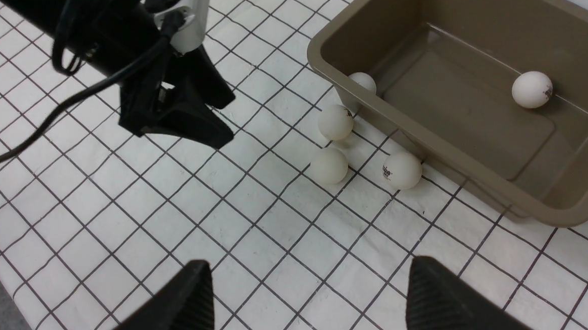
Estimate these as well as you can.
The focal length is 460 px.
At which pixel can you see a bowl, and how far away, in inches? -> The camera can't see the bowl from here.
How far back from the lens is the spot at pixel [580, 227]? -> 15.9 inches
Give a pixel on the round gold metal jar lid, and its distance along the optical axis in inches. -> The camera can't see the round gold metal jar lid from here.
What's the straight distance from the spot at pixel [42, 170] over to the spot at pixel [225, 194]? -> 7.4 inches
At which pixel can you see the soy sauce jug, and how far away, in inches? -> No soy sauce jug in view, so I can't say.
